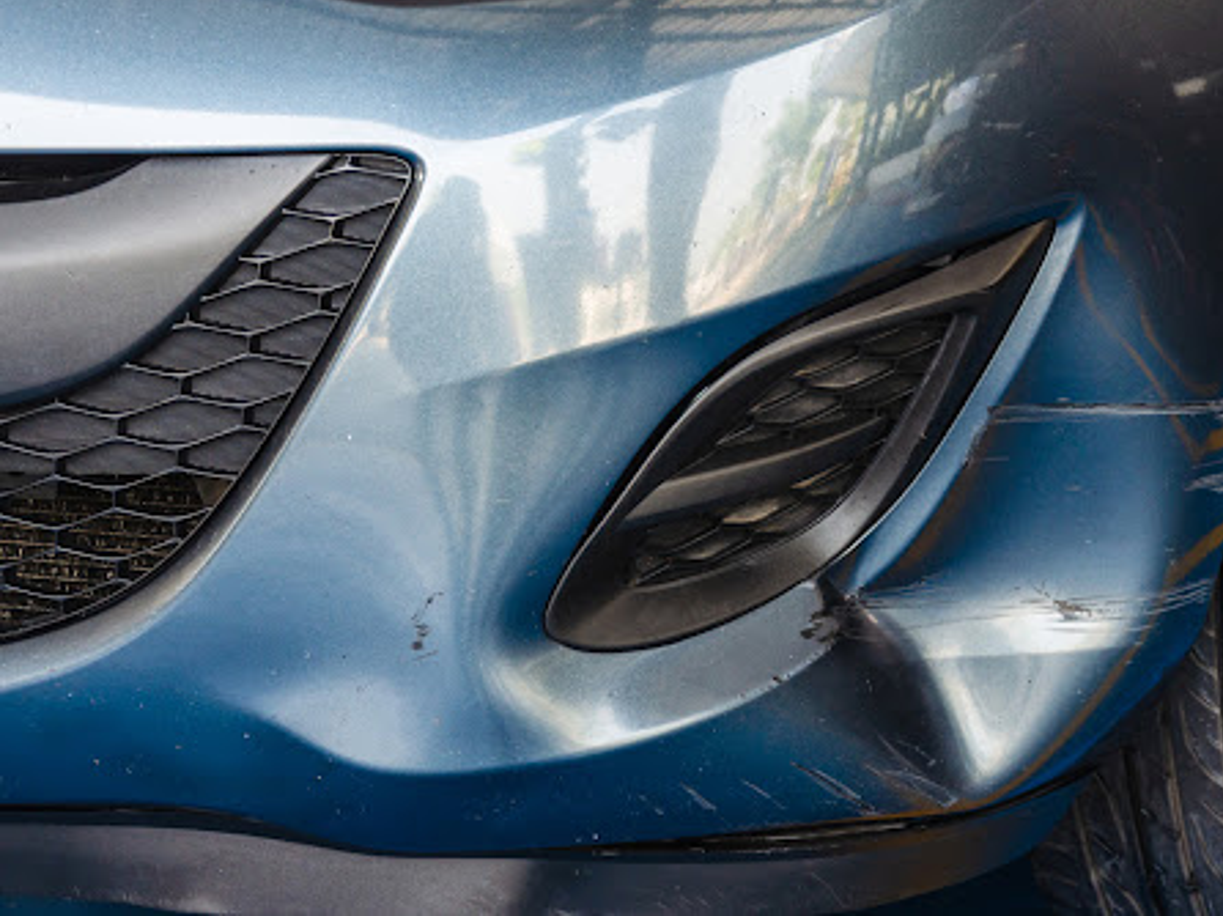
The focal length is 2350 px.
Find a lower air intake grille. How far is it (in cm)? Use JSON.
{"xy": [788, 451], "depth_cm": 126.4}
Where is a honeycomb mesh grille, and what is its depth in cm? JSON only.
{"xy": [785, 426], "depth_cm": 126.2}
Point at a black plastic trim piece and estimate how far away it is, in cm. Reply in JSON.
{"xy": [815, 547], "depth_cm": 128.2}
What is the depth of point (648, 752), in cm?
127.3
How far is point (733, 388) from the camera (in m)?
1.213
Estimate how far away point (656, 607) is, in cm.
127.4
